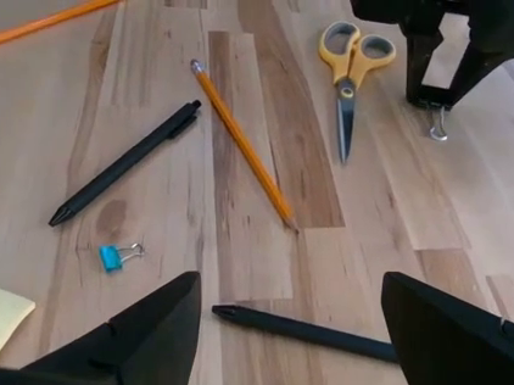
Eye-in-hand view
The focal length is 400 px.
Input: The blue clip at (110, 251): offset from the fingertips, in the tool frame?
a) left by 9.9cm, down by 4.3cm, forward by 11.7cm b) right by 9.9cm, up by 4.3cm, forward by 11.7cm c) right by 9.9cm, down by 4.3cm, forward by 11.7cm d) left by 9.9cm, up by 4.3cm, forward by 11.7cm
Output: a
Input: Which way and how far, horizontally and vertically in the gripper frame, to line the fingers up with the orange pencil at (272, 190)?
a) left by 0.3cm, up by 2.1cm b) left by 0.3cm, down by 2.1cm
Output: b
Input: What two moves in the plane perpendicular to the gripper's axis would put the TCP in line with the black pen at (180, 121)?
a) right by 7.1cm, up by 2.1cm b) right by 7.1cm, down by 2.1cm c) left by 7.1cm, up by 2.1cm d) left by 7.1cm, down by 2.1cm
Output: c
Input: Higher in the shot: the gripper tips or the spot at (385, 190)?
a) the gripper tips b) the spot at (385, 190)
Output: b
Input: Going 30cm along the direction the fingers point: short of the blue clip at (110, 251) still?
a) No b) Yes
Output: a
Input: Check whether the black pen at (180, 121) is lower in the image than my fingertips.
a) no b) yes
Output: a
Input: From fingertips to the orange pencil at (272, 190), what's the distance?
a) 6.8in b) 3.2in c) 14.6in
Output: a
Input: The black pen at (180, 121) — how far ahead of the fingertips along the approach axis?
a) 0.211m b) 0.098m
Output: a
